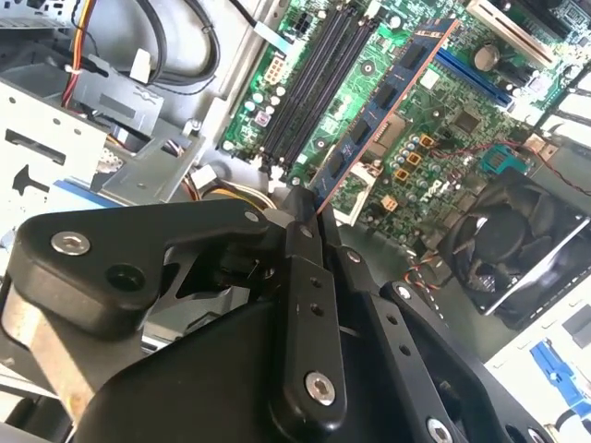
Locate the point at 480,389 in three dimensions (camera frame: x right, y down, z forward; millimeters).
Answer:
(43, 39, 83)

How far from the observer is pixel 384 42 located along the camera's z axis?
298mm

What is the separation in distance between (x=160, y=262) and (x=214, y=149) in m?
0.284

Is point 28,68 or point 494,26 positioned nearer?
point 28,68

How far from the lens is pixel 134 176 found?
0.227m

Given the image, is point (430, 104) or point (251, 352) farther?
point (430, 104)

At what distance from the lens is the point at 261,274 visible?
11.0 cm

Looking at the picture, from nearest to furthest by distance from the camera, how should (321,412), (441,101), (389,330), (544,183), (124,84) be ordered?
(321,412), (389,330), (124,84), (544,183), (441,101)

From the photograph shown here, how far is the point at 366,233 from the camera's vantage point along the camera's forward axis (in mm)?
384

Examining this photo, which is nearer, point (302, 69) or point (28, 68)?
point (28, 68)

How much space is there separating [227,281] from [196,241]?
24 millimetres

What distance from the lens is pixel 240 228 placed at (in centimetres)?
10.0

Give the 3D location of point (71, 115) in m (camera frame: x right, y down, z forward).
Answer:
(-0.110, -0.052, 0.178)

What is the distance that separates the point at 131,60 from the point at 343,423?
33.5cm

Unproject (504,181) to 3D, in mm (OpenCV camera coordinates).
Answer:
(171, -32, 295)

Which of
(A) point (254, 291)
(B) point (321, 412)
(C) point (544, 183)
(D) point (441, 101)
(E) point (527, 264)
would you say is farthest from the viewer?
(D) point (441, 101)

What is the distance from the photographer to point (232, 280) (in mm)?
108

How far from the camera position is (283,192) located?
368 mm

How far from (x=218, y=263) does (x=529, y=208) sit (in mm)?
251

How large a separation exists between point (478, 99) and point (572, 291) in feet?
0.593

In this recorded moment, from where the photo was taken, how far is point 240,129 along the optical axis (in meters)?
0.328

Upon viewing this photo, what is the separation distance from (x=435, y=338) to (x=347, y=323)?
2.4 centimetres

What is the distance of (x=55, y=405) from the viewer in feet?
1.836
